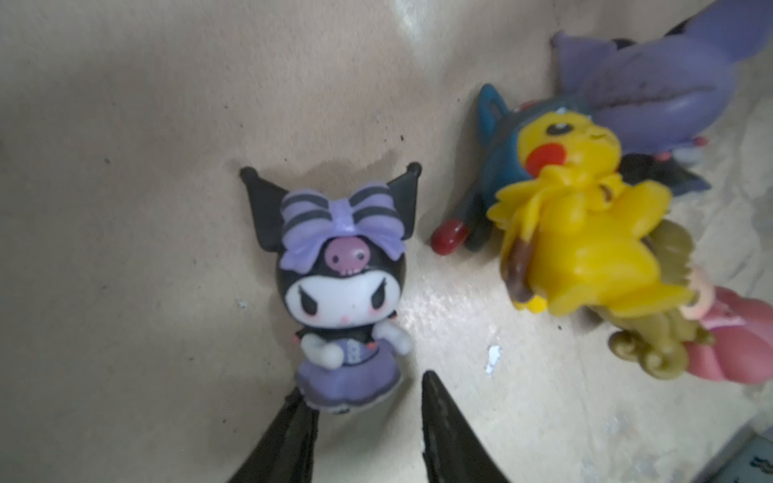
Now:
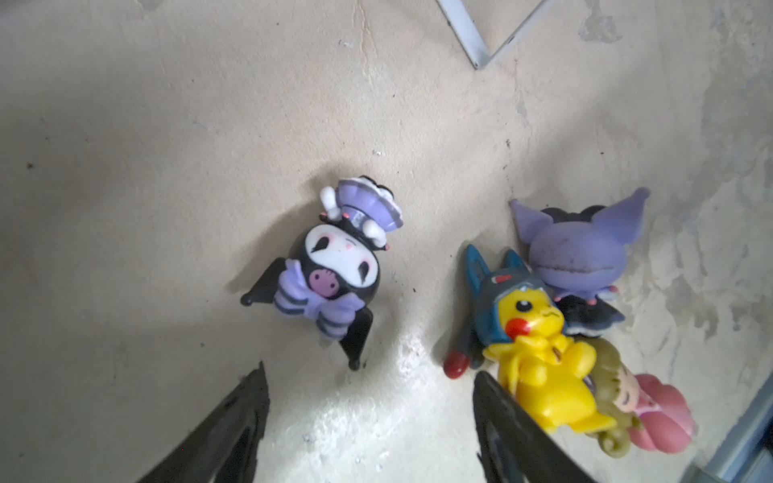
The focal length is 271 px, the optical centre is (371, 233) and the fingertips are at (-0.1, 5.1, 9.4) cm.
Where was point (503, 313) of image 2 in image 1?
[525, 143]
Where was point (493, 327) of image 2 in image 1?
[507, 164]
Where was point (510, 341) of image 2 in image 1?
[531, 178]
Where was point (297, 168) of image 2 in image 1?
out of view
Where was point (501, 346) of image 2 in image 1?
[516, 186]
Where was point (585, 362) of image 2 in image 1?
[648, 215]
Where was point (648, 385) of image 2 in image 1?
[725, 295]
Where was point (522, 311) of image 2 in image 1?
[557, 135]
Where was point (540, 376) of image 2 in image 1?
[575, 218]
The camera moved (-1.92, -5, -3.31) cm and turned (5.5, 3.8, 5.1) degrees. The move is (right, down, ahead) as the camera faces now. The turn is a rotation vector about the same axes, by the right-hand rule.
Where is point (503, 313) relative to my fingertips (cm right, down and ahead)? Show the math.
Same point in image 1: (525, 143)
Lens distortion: small
Without the rotation = (525, 143) rotated by (-5.5, -3.8, -5.1) degrees = (491, 162)
Shift in y = 162 - 313 = -151 px
Pixels from centre = 162 - 233 = -71 px
Depth = (focal length × move down - pixels from centre × move ahead) / shift = (271 × (-5) - (-71) × (-3.31)) / (-151) = (-1355 - 235.01) / (-151) = -1590.01 / (-151) = 10.5 cm
Right of the camera = (x - centre x) × depth / focal length = (503 - 371) × 10.5 / 271 = 5.1 cm
Down from the camera = (y - centre y) × depth / focal length = (313 - 233) × 10.5 / 271 = 3.1 cm
Offset = (right, down, depth) - fingertips = (5.1, 3.1, 10.5) - (-0.1, 5.1, 9.4) = (5.2, -2.0, 1.1) cm
Between the fingers? no
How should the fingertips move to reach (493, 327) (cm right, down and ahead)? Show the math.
Same point in image 1: (507, 164)
Lens distortion: small
Without the rotation = (507, 164) rotated by (-5.5, -3.8, -5.1) degrees = (478, 182)
Shift in y = 182 - 327 = -145 px
Pixels from centre = 182 - 233 = -51 px
Depth = (focal length × move down - pixels from centre × move ahead) / shift = (271 × (-5) - (-51) × (-3.31)) / (-145) = (-1355 - 168.81) / (-145) = -1523.81 / (-145) = 10.5 cm
Right of the camera ≈ 4.8 cm
Down from the camera ≈ 3.4 cm
Offset = (right, down, depth) - fingertips = (4.8, 3.4, 10.5) - (-0.1, 5.1, 9.4) = (4.9, -1.7, 1.1) cm
Between the fingers? no
